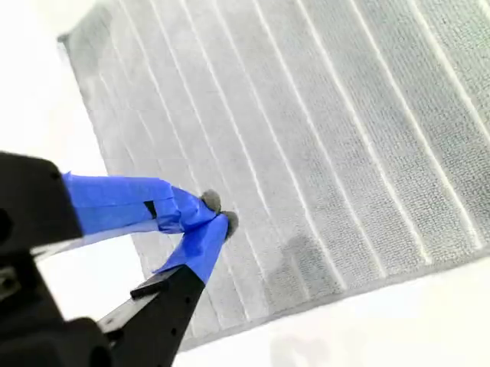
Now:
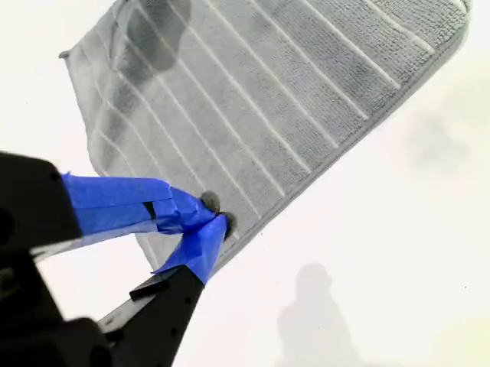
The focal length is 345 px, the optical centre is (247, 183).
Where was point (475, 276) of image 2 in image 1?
out of view
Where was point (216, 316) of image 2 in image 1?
[239, 347]
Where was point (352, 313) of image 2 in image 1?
out of view
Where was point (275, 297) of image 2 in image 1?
[306, 337]
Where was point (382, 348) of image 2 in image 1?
out of view
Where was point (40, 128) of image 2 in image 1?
[43, 120]
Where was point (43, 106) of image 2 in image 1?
[45, 95]
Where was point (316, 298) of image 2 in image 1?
[354, 346]
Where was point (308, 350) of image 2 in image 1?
out of view
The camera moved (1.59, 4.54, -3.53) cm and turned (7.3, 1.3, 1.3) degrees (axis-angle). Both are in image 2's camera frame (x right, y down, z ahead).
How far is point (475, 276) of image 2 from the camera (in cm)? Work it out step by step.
Match in image 1: out of view, so can't triangulate
Depth by eye ≈ 18.9 cm
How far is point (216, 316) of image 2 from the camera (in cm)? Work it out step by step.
Match in image 1: (239, 347)
Lens distortion: small
Without the rotation = (239, 347) rotated by (-7.3, -1.3, -1.3) degrees = (235, 405)
Disparity in y = 405 − 316 = 89 px
Pixels from centre = 405 − 183 = 222 px
Depth = (focal length × move down − pixels from centre × move ahead) / disparity = (345 × 4.54 − 222 × (-3.53)) / 89 = (1566.3 − (-783.66)) / 89 = 2349.96 / 89 = 26.4 cm
